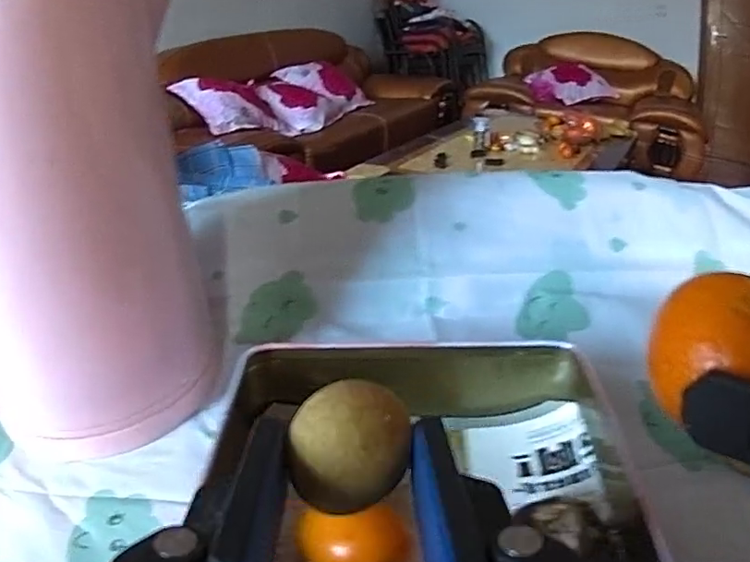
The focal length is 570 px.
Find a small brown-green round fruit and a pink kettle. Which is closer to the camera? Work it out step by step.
Small brown-green round fruit: at (352, 430), depth ≈ 10.9 cm
Pink kettle: at (18, 77), depth ≈ 18.2 cm
Comparison: 10.9 < 18.2
Answer: small brown-green round fruit
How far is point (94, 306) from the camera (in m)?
0.236
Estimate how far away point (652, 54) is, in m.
3.183
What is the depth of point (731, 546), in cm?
17.8
